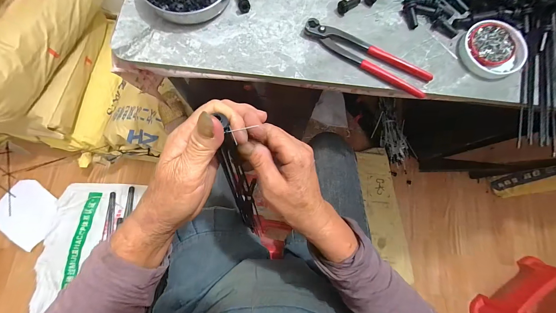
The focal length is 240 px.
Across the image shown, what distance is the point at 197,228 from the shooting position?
16.87 inches

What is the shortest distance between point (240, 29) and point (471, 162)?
117.0cm

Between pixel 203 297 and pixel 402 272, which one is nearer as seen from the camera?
pixel 203 297

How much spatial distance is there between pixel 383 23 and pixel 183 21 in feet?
1.03

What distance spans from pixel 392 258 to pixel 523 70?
91.2 centimetres

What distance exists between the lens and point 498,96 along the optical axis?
14.18 inches

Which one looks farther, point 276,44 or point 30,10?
point 30,10

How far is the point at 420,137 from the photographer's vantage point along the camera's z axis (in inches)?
43.30

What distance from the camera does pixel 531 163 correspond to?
2.870 feet

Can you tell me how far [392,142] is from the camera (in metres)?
1.11

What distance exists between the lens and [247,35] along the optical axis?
36.5cm

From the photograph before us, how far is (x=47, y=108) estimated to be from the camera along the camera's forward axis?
33.19 inches

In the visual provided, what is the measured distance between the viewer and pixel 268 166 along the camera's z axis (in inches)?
8.93

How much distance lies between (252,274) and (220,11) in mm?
420

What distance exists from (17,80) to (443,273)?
5.949 ft

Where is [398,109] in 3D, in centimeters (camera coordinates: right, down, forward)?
(57.7, -22.7, 113.7)

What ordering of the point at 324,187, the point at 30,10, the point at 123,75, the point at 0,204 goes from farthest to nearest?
the point at 0,204, the point at 30,10, the point at 324,187, the point at 123,75

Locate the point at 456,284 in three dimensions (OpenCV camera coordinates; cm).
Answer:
(83.5, 59.7, 110.5)

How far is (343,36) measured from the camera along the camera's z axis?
35.7 cm

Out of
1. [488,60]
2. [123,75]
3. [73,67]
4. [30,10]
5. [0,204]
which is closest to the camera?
[488,60]

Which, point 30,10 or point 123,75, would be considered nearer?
point 123,75

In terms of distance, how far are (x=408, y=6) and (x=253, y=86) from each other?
687 mm

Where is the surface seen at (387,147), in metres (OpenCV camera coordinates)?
(0.519, -0.045, 1.118)
